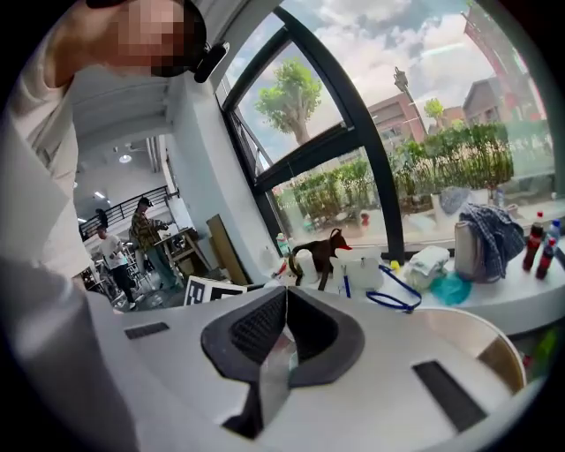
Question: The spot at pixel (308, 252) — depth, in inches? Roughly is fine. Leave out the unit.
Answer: 28

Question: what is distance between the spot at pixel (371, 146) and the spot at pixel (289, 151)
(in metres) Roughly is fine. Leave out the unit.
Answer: 0.53

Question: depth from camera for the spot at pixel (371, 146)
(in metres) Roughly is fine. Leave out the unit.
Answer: 0.45

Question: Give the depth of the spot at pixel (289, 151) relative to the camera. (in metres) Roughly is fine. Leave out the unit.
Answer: 0.83

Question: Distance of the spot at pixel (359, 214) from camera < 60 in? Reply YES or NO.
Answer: YES

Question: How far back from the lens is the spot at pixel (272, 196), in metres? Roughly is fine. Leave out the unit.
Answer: 1.19

